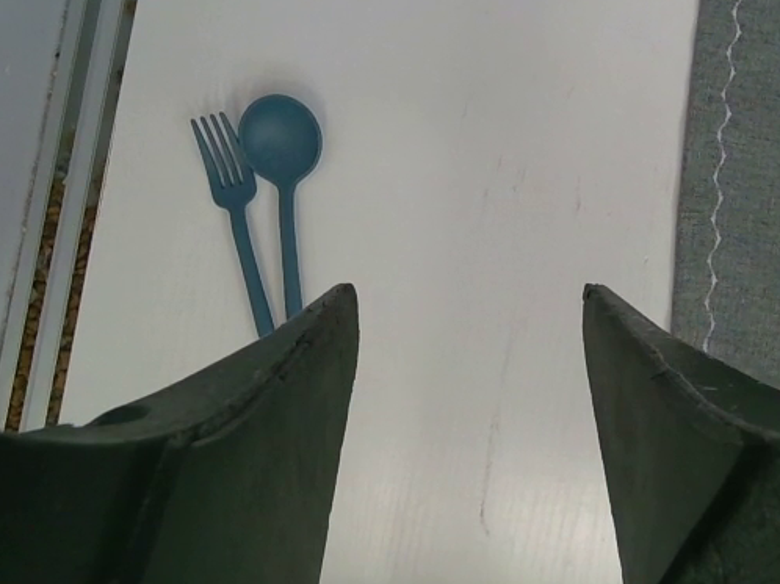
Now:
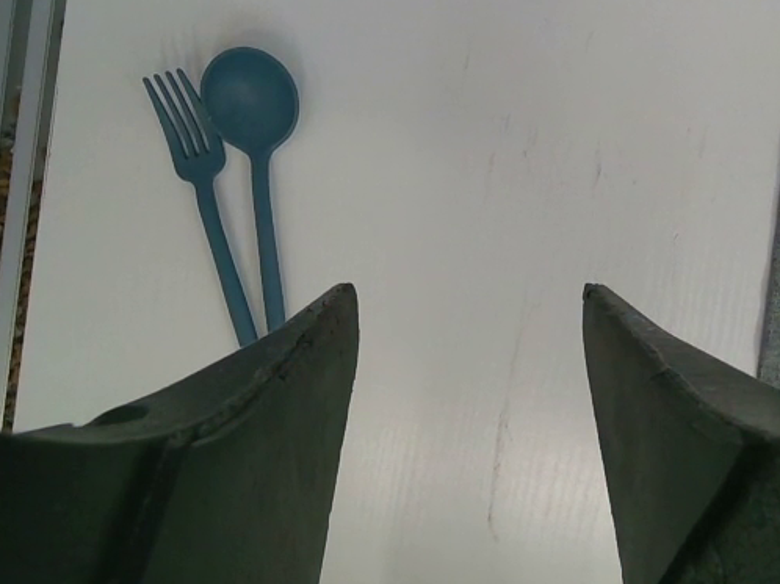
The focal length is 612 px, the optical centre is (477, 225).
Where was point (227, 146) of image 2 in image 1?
[258, 178]
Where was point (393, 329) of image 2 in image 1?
[398, 341]
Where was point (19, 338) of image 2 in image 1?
[65, 347]
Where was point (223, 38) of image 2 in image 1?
[258, 87]
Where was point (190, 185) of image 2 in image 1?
[225, 211]
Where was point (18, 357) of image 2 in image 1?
[63, 364]
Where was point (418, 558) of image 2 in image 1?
[417, 551]
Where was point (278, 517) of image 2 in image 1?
on the gripper
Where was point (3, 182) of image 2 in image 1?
[54, 210]
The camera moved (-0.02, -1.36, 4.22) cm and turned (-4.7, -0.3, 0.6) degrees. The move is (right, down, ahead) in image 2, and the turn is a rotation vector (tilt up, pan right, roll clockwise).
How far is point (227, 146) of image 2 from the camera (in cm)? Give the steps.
Match in image 1: (258, 178)
Lens distortion: small
Without the rotation = (258, 178) rotated by (4.7, 0.3, -0.6) degrees = (259, 130)
Shift in x = 259 − 227 = 32 px
Pixels from centre = 259 − 477 = -218 px
Depth = (focal length × move right − pixels from centre × move ahead) ÷ shift = (612 × (-0.02) − (-218) × 4.22) ÷ 32 = (-12.24 − (-919.96)) ÷ 32 = 907.72 ÷ 32 = 28.4 cm
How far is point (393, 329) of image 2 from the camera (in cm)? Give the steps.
Match in image 1: (398, 341)
Lens distortion: small
Without the rotation = (398, 341) rotated by (4.7, 0.3, -0.6) degrees = (403, 290)
Shift in y = 290 − 329 = -39 px
Pixels from centre = 290 − 225 = 65 px
Depth = (focal length × move down − pixels from centre × move ahead) ÷ shift = (612 × (-1.36) − 65 × 4.22) ÷ (-39) = (-832.32 − 274.3) ÷ (-39) = -1106.62 ÷ (-39) = 28.4 cm
